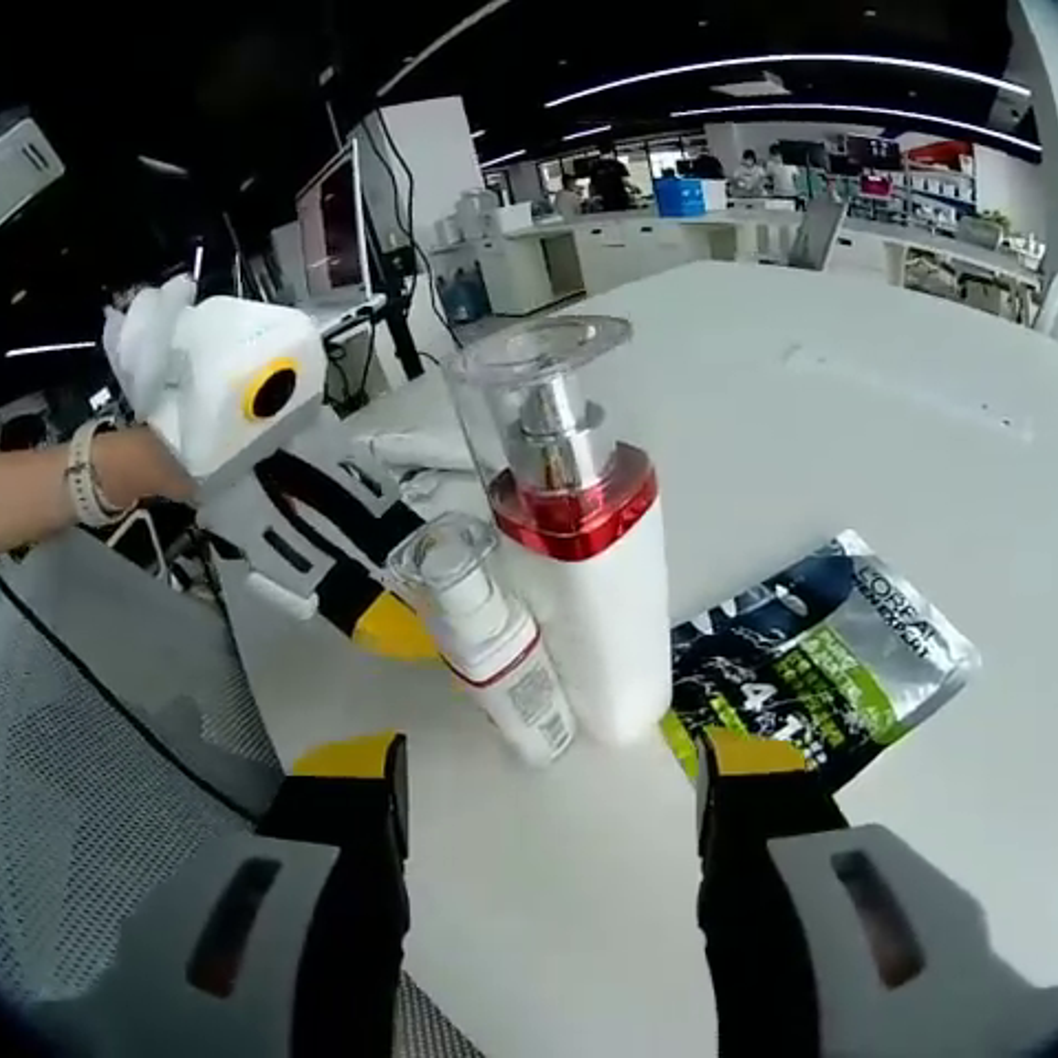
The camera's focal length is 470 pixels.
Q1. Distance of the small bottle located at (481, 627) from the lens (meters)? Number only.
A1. 0.12

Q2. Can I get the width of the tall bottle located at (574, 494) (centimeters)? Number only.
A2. 4

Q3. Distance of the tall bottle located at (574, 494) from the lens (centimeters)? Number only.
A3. 11

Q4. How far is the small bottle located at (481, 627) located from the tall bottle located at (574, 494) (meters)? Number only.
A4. 0.04

